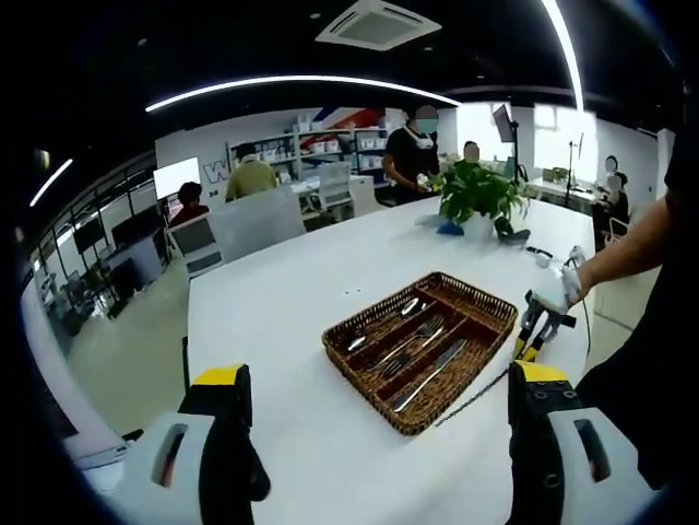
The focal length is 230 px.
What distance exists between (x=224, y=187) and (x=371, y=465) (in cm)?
532.0

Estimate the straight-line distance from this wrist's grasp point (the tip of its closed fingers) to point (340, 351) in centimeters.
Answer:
34.0

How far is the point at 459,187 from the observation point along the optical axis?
75.4 centimetres

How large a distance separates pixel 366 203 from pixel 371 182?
12.72 inches

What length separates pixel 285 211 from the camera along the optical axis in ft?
3.602

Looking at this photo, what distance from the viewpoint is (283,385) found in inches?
14.58

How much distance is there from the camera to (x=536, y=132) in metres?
3.347

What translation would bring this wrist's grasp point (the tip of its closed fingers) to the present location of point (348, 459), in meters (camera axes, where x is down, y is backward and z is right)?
(0.222, -0.122, -0.029)

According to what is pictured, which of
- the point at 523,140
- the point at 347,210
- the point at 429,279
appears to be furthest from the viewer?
the point at 523,140

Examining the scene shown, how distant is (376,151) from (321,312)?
5.478 m

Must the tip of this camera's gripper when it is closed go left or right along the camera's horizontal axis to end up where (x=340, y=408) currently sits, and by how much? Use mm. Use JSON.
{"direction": "left", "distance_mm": 48}

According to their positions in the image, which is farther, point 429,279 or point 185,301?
point 185,301

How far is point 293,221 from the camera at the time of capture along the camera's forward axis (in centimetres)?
112.7

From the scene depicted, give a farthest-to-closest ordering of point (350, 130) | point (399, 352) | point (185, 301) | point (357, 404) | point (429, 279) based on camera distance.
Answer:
point (350, 130) > point (185, 301) > point (429, 279) > point (399, 352) > point (357, 404)

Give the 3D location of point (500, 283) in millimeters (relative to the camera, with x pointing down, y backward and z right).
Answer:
(41, -596, 378)

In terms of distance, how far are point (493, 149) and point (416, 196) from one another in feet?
13.344

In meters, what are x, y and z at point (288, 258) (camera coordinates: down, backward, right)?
(-0.043, -0.872, -0.324)

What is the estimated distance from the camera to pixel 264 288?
0.687 m

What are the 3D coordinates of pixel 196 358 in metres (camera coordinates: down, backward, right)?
(0.216, -0.413, -0.428)

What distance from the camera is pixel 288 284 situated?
694 mm

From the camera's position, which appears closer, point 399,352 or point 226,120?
point 399,352

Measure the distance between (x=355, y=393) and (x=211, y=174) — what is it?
5.270 m

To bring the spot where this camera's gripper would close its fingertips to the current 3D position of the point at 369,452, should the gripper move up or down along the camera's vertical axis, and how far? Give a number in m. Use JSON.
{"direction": "down", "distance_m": 0.214}

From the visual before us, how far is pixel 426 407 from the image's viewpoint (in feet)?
1.036

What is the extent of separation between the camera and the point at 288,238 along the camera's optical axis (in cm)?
112.3

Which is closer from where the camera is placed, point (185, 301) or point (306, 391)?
point (306, 391)

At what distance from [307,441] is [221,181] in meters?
5.254
